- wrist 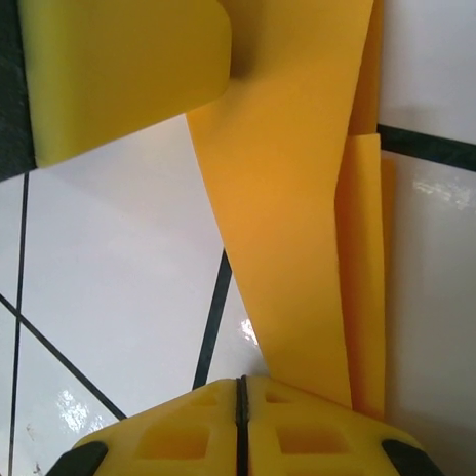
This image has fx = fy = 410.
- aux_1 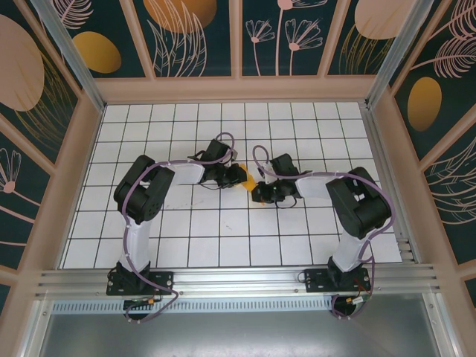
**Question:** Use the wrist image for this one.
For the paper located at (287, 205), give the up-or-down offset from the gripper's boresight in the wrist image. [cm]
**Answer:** 4.5 centimetres up

